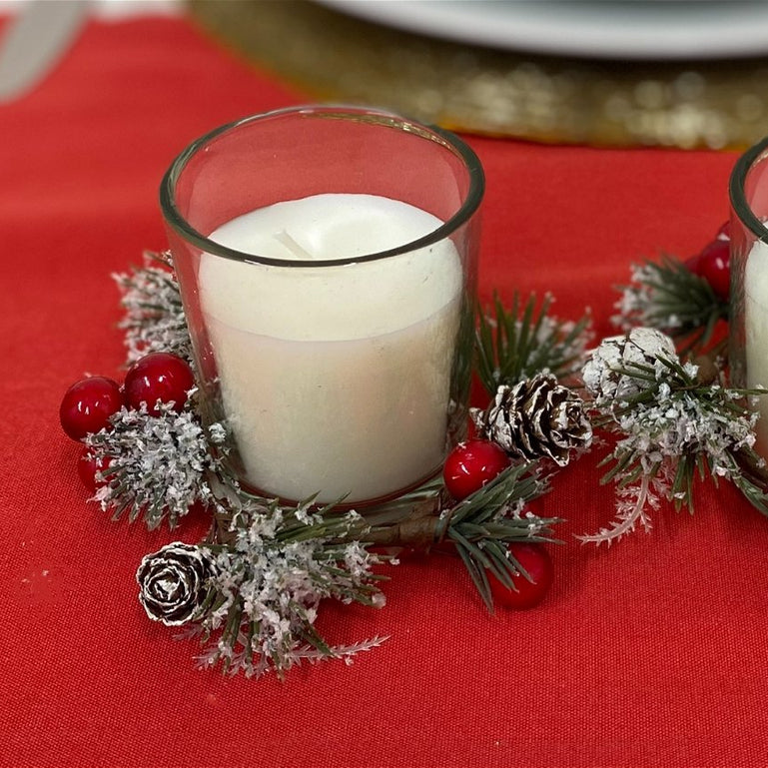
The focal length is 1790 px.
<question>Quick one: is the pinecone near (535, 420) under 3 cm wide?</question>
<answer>Yes</answer>
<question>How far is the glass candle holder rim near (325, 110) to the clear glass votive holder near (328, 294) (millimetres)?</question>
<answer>52</answer>
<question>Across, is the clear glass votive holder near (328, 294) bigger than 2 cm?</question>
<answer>Yes</answer>
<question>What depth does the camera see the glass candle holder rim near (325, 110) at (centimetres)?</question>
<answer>34</answer>
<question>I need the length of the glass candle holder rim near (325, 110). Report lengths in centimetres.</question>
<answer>6</answer>
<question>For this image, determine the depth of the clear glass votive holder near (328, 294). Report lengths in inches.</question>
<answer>12</answer>
